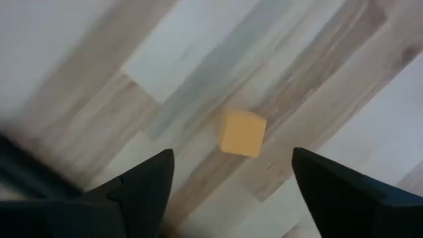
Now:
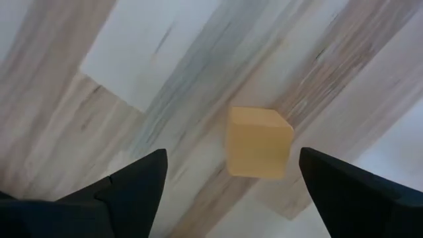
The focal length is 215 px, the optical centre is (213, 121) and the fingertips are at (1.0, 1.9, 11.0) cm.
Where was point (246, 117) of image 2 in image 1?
[235, 113]
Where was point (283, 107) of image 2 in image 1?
[261, 111]
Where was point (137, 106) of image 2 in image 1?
[157, 99]
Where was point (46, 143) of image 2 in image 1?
[81, 121]
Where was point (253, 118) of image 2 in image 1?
[240, 114]
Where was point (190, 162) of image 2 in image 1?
[191, 146]
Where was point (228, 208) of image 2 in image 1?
[215, 187]
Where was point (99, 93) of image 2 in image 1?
[131, 87]
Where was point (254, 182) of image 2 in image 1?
[237, 167]
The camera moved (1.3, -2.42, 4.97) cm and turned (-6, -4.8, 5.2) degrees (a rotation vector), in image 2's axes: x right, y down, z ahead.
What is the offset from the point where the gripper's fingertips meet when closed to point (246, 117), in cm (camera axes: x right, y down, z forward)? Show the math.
In image 1: (235, 113)
Lens distortion: small
With the camera's turn undone = (235, 113) rotated by (6, 4.8, -5.2) degrees = (252, 87)
Disparity in y = 87 - 117 = -30 px
Pixels from centre = 87 - 121 = -34 px
Depth = (focal length * move down - pixels from centre * move ahead) / disparity = (215 * (-2.42) - (-34) * 4.97) / (-30) = (-520.3 - (-168.98)) / (-30) = -351.32 / (-30) = 11.7 cm
Right of the camera = (x - centre x) * depth / focal length = (246 - 213) * 11.7 / 215 = 1.8 cm
Down from the camera = (y - centre y) * depth / focal length = (117 - 121) * 11.7 / 215 = -0.2 cm
Offset = (right, down, depth) - fingertips = (1.8, -0.2, 11.7) - (1.0, 1.9, 11.0) = (0.8, -2.1, 0.7) cm
Is that point where the fingertips would close? maybe
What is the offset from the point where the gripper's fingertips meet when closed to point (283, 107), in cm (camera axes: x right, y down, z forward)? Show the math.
In image 1: (261, 111)
Lens distortion: small
With the camera's turn undone = (261, 111) rotated by (6, 4.8, -5.2) degrees = (279, 82)
Disparity in y = 82 - 107 = -25 px
Pixels from centre = 82 - 121 = -39 px
Depth = (focal length * move down - pixels from centre * move ahead) / disparity = (215 * (-2.42) - (-39) * 4.97) / (-25) = (-520.3 - (-193.83)) / (-25) = -326.47 / (-25) = 13.1 cm
Right of the camera = (x - centre x) * depth / focal length = (283 - 213) * 13.1 / 215 = 4.3 cm
Down from the camera = (y - centre y) * depth / focal length = (107 - 121) * 13.1 / 215 = -0.9 cm
Offset = (right, down, depth) - fingertips = (4.3, -0.9, 13.1) - (1.0, 1.9, 11.0) = (3.3, -2.8, 2.1) cm
Is that point where the fingertips would close? no
